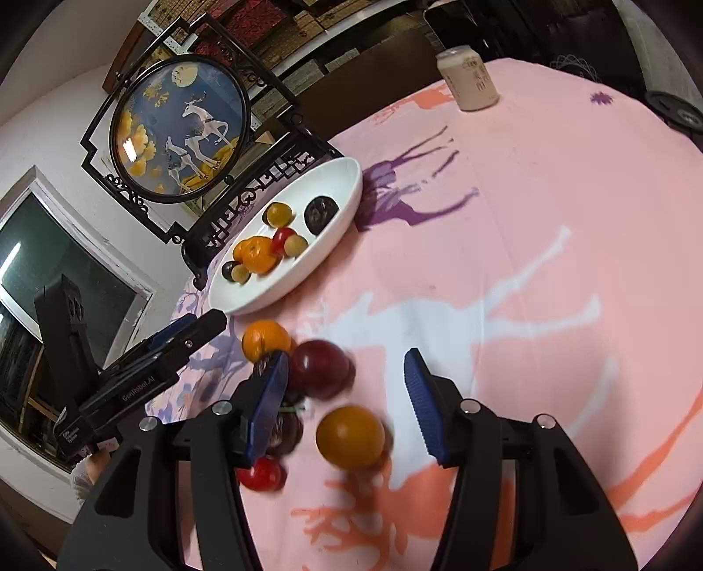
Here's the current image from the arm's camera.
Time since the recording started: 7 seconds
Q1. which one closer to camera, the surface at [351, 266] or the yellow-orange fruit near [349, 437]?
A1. the yellow-orange fruit near [349, 437]

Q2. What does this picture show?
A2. A gripper reaches over a pink patterned tablecloth with several round fruits on it, near a white dish of more fruit, a drink can and a decorative framed disc.

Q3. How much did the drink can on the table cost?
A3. Can't tell from the photo.

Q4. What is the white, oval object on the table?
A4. It is a shallow dish.

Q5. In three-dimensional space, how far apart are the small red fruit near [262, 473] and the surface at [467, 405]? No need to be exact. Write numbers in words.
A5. fourteen centimetres

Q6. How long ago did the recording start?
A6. 7 seconds ago

